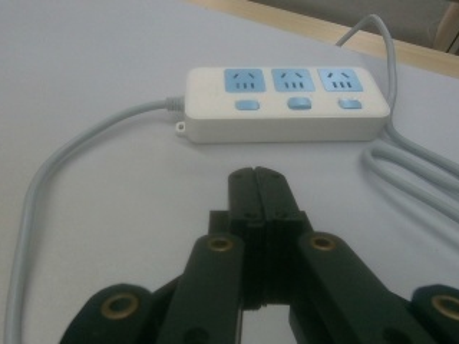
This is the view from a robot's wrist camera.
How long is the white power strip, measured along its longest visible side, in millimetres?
165 millimetres
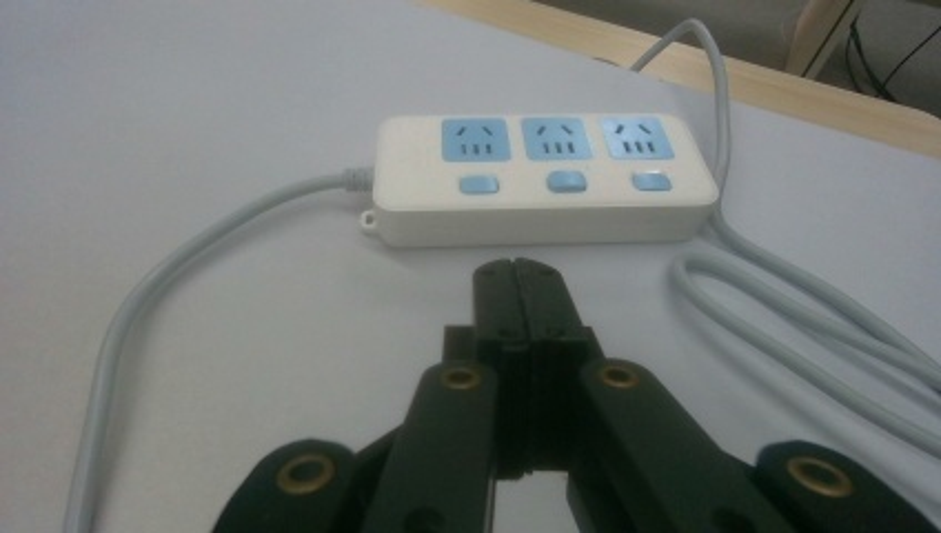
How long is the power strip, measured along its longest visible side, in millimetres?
164 millimetres
